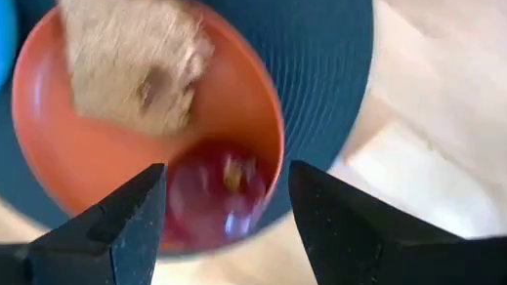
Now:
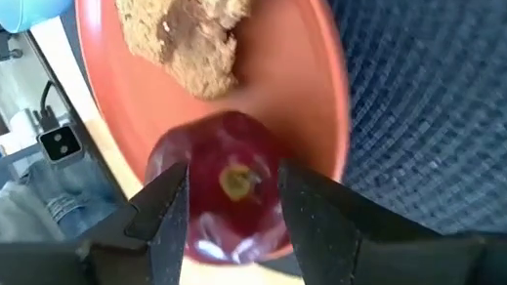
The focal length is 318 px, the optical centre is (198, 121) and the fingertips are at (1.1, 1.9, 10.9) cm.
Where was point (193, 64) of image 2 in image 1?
[158, 112]
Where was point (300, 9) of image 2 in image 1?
[233, 63]
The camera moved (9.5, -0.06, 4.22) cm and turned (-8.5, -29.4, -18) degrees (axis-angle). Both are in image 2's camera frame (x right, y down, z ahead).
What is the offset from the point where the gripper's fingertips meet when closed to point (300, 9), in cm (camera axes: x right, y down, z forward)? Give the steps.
Same point in image 1: (233, 63)
Lens distortion: small
Without the rotation = (233, 63) rotated by (8.5, 29.4, 18) degrees = (462, 40)
Shift in x = 462 - 300 = 162 px
Pixels from centre = 462 - 198 = 264 px
Depth = (focal length * move right - pixels from centre * move ahead) / shift = (318 * 9.5 - 264 * 4.22) / 162 = (3021 - 1114.08) / 162 = 1906.92 / 162 = 11.8 cm
Right of the camera = (x - centre x) * depth / focal length = (300 - 198) * 11.8 / 318 = 3.8 cm
Down from the camera = (y - centre y) * depth / focal length = (9 - 121) * 11.8 / 318 = -4.2 cm
Offset = (right, down, depth) - fingertips = (3.8, -4.2, 11.8) - (1.1, 1.9, 10.9) = (2.7, -6.1, 0.9) cm
Between the fingers? no
